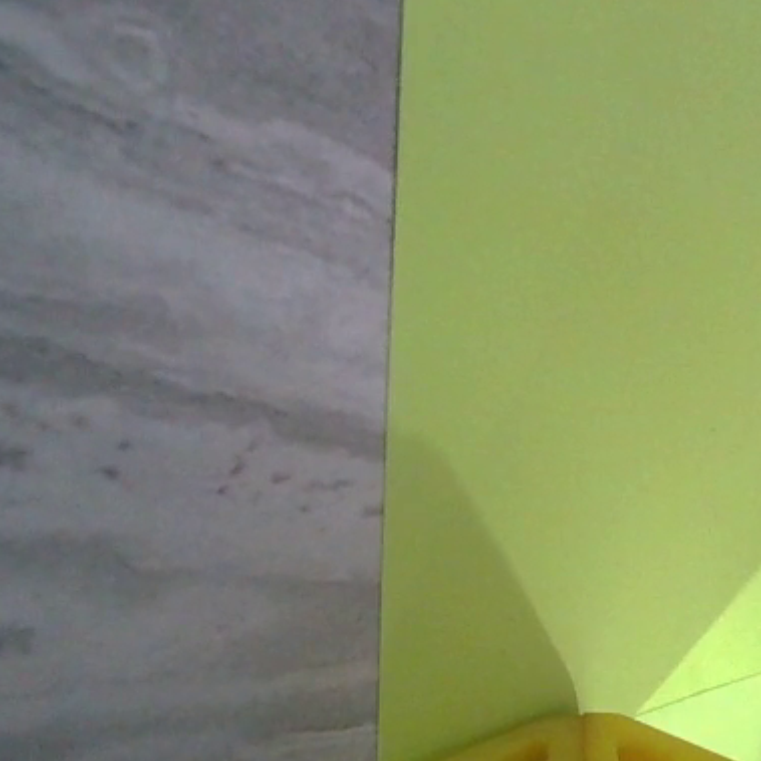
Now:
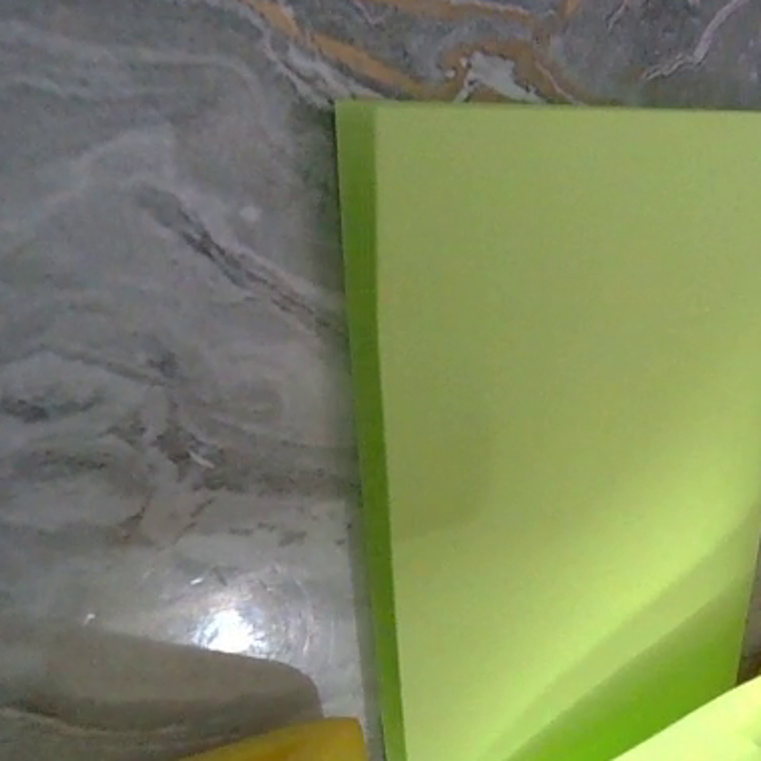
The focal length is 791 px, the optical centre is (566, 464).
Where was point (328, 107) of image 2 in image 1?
out of view
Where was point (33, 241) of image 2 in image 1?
out of view
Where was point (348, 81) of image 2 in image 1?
out of view
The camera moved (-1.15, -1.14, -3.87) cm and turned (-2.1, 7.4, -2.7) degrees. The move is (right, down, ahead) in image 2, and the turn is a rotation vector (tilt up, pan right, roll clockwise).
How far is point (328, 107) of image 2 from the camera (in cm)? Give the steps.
Match in image 1: out of view, so can't triangulate
Depth ~ 7.1 cm
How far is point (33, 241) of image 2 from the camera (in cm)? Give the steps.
Match in image 1: out of view, so can't triangulate
Depth ~ 5.7 cm
